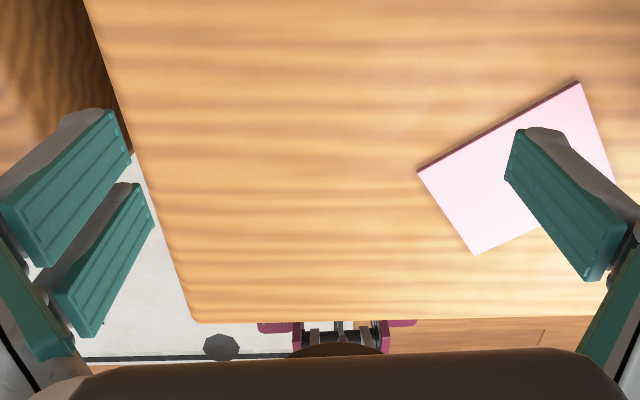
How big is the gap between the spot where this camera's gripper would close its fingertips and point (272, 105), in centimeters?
9.0

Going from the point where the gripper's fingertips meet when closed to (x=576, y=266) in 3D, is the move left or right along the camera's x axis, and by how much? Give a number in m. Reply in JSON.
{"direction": "right", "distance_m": 0.062}

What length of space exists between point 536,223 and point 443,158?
8.0cm

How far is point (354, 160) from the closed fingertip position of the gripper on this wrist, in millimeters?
100

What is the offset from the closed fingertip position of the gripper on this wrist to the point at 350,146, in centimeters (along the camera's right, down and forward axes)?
(1.6, -1.7, 9.2)

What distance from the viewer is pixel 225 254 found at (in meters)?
0.272

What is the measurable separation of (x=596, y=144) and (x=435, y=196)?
8.8 cm

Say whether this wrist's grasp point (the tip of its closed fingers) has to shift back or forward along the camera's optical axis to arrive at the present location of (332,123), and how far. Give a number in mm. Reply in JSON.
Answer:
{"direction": "forward", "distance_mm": 84}

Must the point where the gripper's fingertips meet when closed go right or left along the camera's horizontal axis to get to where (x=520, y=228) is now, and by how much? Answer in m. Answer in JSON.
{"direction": "right", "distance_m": 0.124}

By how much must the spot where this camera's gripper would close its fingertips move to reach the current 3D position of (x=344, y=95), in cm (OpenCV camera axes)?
(1.2, -4.1, 7.5)

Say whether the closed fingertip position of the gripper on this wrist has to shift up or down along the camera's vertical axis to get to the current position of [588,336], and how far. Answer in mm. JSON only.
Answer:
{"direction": "down", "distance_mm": 35}

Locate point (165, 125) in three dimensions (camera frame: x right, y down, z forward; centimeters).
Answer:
(-8.2, -4.0, 21.7)

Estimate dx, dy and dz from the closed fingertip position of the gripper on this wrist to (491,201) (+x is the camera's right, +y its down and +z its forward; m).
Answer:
(0.101, 0.013, 0.109)

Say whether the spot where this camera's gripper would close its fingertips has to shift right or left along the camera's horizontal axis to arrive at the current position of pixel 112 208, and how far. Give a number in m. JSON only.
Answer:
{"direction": "left", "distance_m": 0.063}

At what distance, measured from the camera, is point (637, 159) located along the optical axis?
0.230 m

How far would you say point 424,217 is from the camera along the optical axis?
0.254 m

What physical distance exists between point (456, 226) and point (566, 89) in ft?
0.313

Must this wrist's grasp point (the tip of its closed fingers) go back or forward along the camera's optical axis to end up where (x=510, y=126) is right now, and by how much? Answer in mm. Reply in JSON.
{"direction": "forward", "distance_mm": 81}

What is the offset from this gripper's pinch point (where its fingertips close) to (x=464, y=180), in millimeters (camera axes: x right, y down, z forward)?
(82, 1, 101)

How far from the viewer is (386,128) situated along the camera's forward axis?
218 mm
